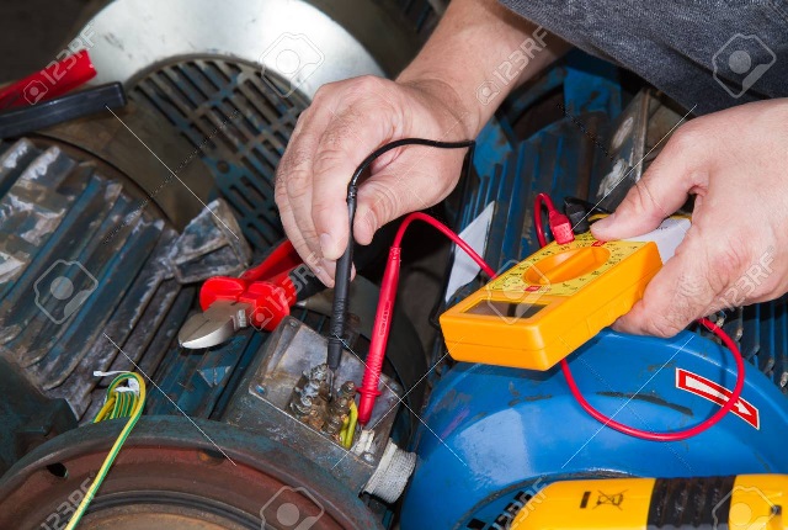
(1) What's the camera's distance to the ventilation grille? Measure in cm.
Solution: ~93.2 cm.
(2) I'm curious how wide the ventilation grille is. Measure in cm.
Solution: ~13.8 cm.
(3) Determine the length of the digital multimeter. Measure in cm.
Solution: ~12.8 cm.
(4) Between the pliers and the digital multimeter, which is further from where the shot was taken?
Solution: The pliers.
